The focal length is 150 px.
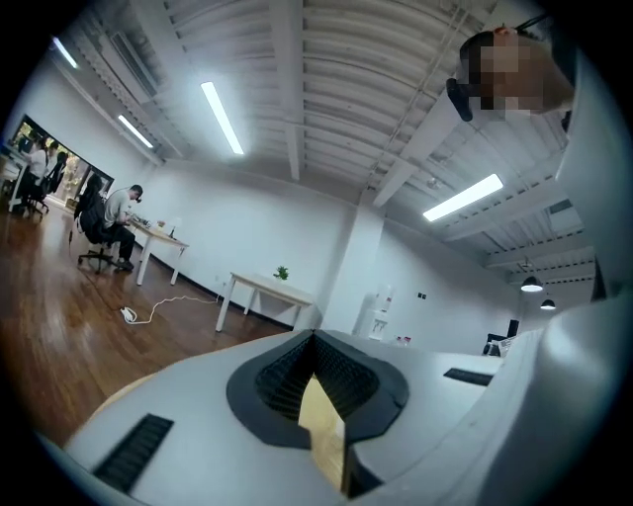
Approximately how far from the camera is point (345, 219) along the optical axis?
2.729m

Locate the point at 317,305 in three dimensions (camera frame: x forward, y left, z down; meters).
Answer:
(2.504, -0.054, 0.954)

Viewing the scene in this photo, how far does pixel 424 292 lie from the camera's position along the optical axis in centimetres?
256.9

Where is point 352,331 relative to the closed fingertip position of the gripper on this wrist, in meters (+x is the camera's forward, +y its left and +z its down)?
(2.193, -0.628, 1.308)

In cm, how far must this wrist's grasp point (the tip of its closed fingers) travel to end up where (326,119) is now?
233.5

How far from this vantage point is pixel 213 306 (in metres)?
2.013

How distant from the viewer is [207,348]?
108.8cm

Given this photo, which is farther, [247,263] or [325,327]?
[247,263]

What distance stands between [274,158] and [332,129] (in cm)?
144.2

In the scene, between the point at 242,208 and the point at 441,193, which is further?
the point at 242,208

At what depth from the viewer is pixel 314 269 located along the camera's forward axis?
2584mm

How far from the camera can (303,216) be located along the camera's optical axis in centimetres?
269.6

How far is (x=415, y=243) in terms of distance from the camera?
8.829ft

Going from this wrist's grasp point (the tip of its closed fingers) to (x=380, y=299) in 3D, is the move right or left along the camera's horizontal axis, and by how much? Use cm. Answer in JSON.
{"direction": "right", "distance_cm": 102.1}

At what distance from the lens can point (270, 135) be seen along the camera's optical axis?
2.110 metres

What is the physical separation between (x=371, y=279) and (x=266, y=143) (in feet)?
10.241

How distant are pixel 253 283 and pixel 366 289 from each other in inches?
74.28

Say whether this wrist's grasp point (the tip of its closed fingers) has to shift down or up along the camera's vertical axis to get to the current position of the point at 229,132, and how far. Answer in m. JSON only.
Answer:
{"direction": "up", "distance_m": 1.607}

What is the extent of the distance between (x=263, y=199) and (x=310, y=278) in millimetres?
1738

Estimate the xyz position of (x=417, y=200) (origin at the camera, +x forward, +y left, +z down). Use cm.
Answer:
(239.0, -192.2, -95.5)

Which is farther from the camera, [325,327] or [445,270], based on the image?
[445,270]

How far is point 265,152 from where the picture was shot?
8.434ft

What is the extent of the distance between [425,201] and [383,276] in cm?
162.2

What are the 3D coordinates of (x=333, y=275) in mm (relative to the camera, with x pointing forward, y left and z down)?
(2592, -333, 426)

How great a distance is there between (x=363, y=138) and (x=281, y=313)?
301.1 cm
